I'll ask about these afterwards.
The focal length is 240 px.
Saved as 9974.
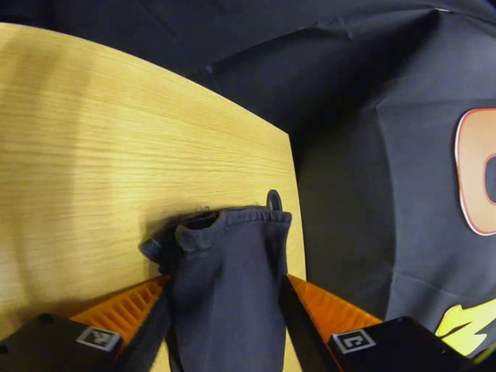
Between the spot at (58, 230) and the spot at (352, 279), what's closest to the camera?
The spot at (58, 230).
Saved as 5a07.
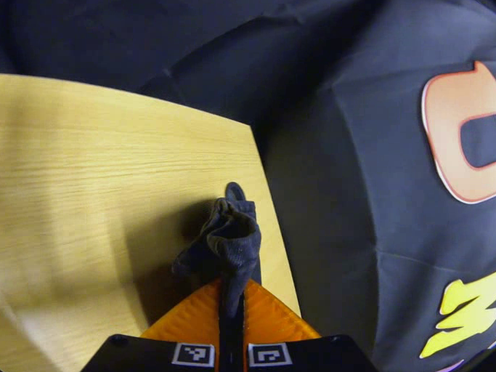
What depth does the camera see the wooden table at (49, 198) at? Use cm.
12.8 cm.
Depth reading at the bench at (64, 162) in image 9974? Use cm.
10.8 cm.
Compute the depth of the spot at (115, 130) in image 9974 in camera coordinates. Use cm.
14.2 cm.
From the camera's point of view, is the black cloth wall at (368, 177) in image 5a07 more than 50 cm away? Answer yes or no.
No.
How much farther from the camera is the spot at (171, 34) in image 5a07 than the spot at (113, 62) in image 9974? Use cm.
27.7 cm.
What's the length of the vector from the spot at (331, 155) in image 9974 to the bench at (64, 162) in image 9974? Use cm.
42.4 cm.
